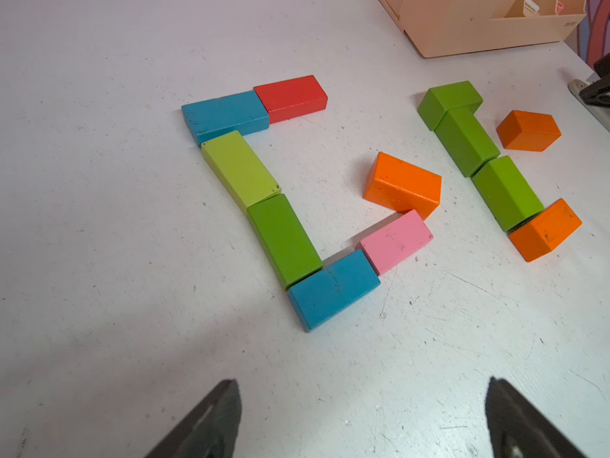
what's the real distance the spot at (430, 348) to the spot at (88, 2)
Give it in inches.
15.8 inches
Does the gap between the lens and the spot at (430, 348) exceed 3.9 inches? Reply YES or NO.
YES
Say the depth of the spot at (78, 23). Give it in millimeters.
298 millimeters
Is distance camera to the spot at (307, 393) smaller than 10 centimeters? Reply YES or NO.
NO
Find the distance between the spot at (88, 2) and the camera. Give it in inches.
12.2 inches
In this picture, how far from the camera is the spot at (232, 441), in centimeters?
9.9 centimeters
